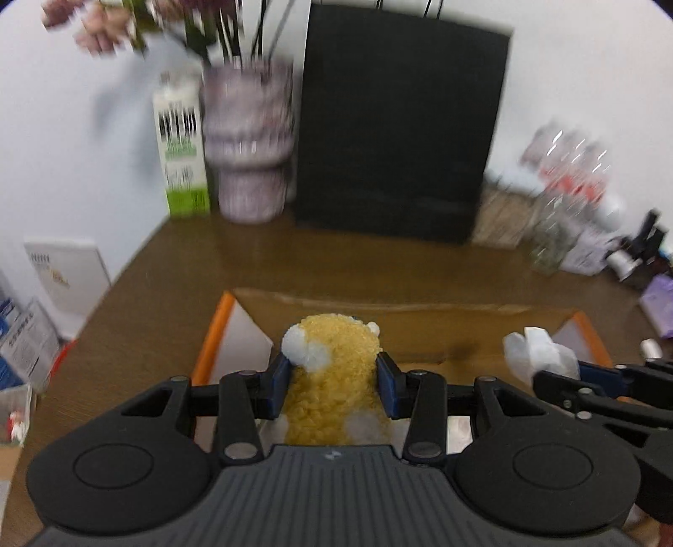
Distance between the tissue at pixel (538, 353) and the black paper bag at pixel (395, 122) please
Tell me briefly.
Approximately 0.312m.
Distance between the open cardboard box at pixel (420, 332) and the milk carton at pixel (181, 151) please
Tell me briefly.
Approximately 0.407m.
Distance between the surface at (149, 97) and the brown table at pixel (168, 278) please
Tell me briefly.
Approximately 0.360m.
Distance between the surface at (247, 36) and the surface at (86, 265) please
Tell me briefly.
Approximately 0.766m.
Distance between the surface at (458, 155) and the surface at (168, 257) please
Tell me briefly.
Approximately 0.408m.
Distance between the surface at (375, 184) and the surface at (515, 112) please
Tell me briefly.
Approximately 0.288m.
